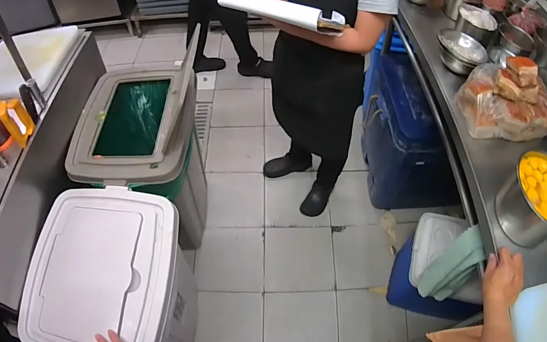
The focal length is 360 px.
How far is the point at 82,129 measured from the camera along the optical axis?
108.1 cm

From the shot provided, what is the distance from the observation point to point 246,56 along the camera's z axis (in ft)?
7.233

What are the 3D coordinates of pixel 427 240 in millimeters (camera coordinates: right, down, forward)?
(571, 263, 1206)

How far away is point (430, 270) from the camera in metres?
0.991

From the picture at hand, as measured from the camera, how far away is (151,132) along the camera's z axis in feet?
4.617

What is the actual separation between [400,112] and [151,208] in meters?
0.968

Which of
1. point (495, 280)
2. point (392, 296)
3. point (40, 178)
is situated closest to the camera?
point (495, 280)

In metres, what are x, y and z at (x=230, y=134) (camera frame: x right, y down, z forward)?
(-0.248, -0.209, 2.042)

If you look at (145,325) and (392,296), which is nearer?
(145,325)

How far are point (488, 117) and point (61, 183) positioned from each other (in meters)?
1.218

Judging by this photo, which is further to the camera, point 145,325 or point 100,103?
point 100,103

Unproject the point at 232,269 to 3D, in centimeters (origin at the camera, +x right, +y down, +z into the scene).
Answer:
(-18.0, 45.3, 158.0)

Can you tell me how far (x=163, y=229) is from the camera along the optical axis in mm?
866

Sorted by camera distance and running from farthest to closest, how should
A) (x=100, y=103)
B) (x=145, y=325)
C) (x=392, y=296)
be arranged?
(x=392, y=296) → (x=100, y=103) → (x=145, y=325)

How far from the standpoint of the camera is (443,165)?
4.590ft

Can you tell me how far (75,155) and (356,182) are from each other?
1.362 meters

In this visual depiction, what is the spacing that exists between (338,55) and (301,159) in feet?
2.849

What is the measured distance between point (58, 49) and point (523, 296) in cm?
149.2

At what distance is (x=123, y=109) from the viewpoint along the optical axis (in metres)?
1.339

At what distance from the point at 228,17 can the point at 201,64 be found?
43.8 cm

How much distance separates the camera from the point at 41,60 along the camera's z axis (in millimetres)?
941

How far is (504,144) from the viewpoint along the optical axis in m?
0.853
